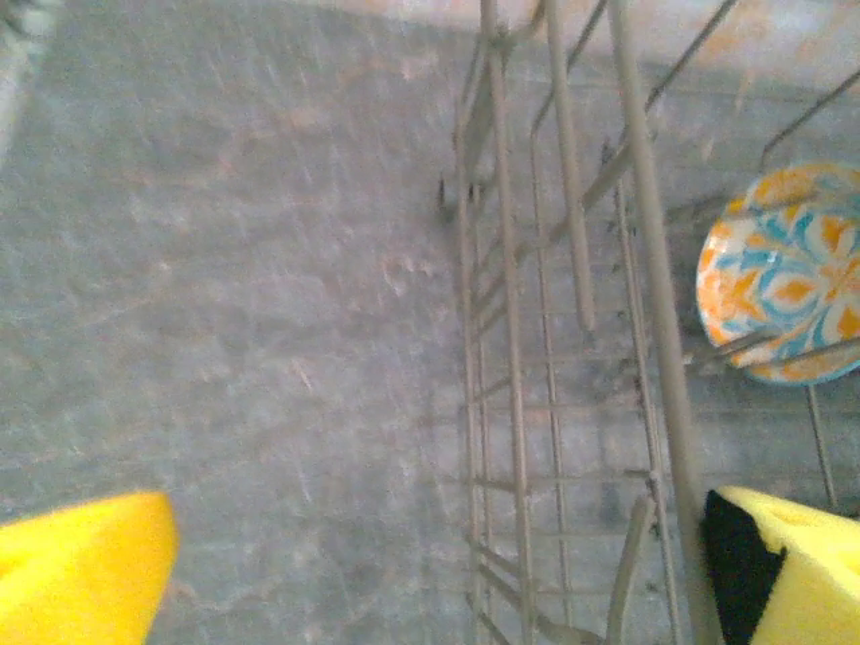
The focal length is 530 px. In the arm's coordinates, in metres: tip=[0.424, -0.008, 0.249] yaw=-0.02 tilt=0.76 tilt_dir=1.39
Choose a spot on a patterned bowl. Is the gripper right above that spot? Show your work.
Patterned bowl: pixel (786, 276)
Where the gripper would land: (374, 495)
Offset right in the picture ≈ 0.251 m
Offset up in the picture ≈ 0.129 m
Picture right, in the arm's axes = (cos(yaw), sin(yaw)) = (cos(-0.02), sin(-0.02)) = (1.000, -0.020)
Picture up, in the arm's axes = (-sin(yaw), cos(yaw)) = (0.020, 1.000)
Move = offset right × picture right + offset up × picture up = 0.251 × (1.000, -0.020) + 0.129 × (0.020, 1.000) = (0.254, 0.124) m
Target = tip + move = (0.424, -0.008) + (0.254, 0.124) = (0.678, 0.116) m
Length of the move = √(0.254² + 0.124²) = 0.283 m
Lined up (within 0.02 m)? 0.283 ≥ 0.02, so no
